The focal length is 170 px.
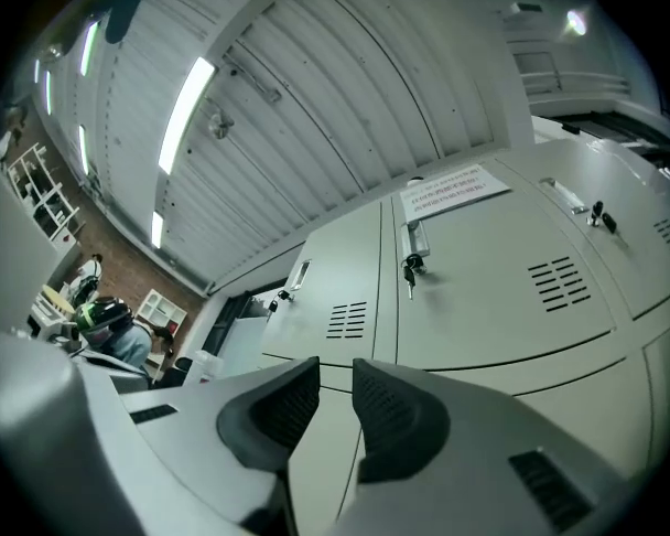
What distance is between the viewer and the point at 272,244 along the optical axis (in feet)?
8.17

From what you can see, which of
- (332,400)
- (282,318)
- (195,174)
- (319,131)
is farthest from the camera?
(195,174)

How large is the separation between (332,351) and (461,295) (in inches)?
7.72

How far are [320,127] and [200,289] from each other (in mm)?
5432

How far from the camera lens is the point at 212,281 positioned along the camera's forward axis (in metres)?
4.25

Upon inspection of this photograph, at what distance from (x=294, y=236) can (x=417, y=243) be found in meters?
2.02

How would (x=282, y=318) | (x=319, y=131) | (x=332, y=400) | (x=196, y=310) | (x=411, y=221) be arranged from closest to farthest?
(x=332, y=400) < (x=411, y=221) < (x=282, y=318) < (x=319, y=131) < (x=196, y=310)

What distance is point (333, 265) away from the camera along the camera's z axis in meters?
0.39

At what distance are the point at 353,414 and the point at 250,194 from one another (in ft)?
7.49

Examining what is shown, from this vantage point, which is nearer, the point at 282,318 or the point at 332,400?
the point at 332,400

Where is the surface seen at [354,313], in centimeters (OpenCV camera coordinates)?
(3.1, 7.4, 26.3)

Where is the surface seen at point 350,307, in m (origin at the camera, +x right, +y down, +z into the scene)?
(0.027, 0.066, 0.277)

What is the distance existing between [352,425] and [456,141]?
1.85 metres

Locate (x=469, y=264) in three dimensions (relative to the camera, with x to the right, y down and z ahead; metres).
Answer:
(0.186, -0.007, 0.196)

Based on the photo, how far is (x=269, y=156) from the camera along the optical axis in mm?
1464

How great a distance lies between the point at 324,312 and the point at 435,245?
0.23m

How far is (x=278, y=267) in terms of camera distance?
2468 millimetres

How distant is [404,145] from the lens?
47.47 inches

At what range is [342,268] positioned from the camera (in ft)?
1.20

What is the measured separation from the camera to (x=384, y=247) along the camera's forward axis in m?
0.33

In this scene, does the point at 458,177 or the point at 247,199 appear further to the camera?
the point at 247,199

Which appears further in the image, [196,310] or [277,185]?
[196,310]

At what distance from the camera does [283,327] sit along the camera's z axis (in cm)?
34.8
